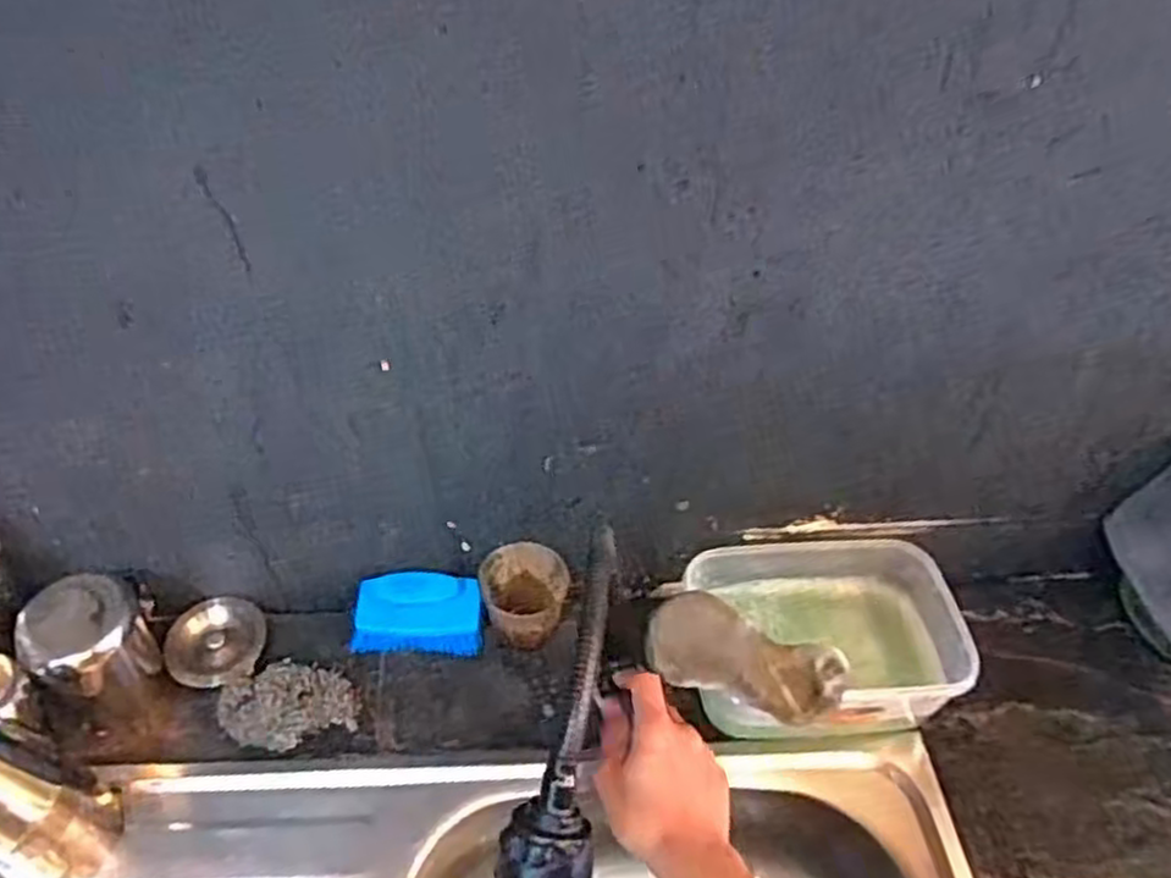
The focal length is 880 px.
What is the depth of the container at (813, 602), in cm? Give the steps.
Endpoints: (680, 587), (950, 587)
Physical span ≈ 21.7 cm
Span in pixels = 950 − 680 = 270 px
Distance from the camera = focal length × physical span ÷ span in pixels = 880 × 21.7 ÷ 270 = 70.7 cm
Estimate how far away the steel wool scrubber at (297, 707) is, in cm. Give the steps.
Endpoints: (220, 726), (353, 685)
Physical span ≈ 11.3 cm
Span in pixels = √((353 − 220)² + (726 − 685)²) = 139 px
Distance from the camera = focal length × physical span ÷ span in pixels = 880 × 11.3 ÷ 139 = 71.5 cm
